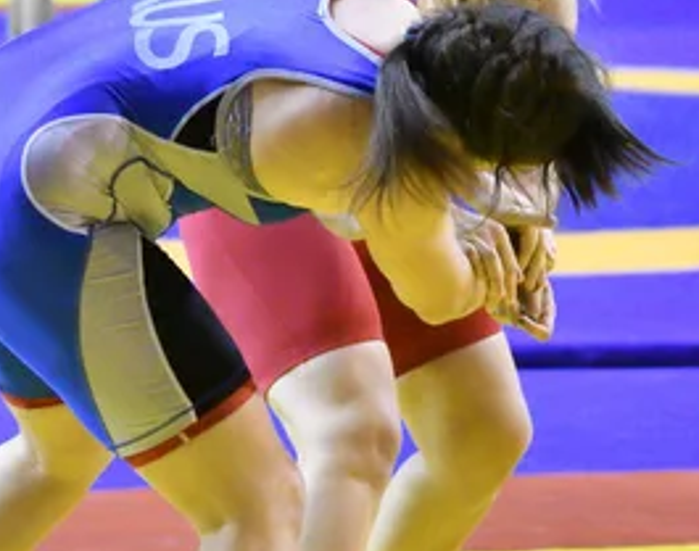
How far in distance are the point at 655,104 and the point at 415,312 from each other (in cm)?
1103

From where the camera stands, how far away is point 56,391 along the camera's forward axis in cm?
503

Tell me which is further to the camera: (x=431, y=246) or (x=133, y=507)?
(x=133, y=507)

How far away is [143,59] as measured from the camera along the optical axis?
4.82 meters

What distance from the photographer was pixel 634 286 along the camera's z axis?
1085cm

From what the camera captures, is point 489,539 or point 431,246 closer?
point 431,246

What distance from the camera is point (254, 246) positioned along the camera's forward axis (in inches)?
226

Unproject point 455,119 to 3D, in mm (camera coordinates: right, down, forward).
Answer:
(98, -145, 4451)

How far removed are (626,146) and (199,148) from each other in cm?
51

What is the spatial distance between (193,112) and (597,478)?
3.35 metres

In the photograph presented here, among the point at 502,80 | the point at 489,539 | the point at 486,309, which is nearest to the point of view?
the point at 502,80

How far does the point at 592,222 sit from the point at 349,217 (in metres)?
7.54

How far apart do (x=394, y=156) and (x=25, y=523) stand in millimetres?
1129

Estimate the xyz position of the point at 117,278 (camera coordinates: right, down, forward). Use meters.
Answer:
(-0.24, 0.00, 4.85)

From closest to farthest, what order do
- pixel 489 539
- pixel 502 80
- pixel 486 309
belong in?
pixel 502 80, pixel 486 309, pixel 489 539

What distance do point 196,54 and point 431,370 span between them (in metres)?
1.30

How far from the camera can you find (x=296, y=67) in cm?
462

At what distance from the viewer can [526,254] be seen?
567cm

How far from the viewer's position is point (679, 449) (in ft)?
28.0

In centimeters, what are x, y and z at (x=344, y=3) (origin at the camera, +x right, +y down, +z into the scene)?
(-1, -27, 477)

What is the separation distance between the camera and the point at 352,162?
4.61m

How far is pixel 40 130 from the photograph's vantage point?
4.82 m

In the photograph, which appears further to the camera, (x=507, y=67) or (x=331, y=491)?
(x=331, y=491)
